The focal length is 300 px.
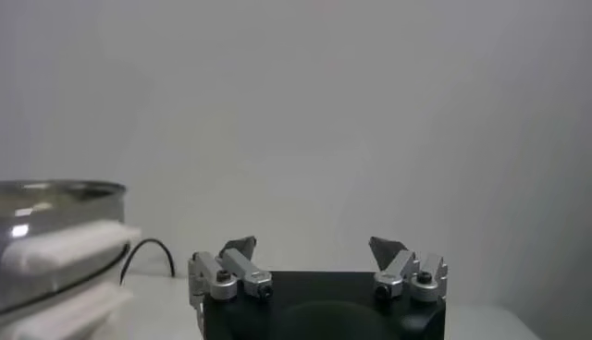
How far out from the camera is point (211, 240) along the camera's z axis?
1.959ft

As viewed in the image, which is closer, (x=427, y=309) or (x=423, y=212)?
(x=427, y=309)

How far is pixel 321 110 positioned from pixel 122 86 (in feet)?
1.343

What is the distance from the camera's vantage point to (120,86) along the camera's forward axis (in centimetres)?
61.0

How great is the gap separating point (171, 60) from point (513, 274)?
0.730 meters

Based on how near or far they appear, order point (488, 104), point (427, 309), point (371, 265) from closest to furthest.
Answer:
point (427, 309) < point (488, 104) < point (371, 265)

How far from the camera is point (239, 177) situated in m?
0.582

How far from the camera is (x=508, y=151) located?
492mm

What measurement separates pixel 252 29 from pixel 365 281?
514 mm

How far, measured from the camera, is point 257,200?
0.574 m

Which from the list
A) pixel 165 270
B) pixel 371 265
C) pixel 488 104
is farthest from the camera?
pixel 165 270

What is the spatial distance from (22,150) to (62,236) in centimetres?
62.5

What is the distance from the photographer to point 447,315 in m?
0.488

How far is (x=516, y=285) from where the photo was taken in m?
0.513

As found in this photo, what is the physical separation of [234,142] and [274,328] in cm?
48.7

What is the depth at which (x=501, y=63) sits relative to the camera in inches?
18.82

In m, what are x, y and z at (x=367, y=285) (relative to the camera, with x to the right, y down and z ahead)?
(0.034, 0.058, 0.152)

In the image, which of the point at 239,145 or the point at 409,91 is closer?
the point at 409,91

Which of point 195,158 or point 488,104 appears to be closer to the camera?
point 488,104

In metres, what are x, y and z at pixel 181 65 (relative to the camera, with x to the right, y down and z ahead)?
(-0.226, -0.204, 0.579)

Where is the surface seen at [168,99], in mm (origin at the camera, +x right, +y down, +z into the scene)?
(-257, -141, 593)

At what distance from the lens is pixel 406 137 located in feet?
1.693

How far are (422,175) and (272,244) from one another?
299mm
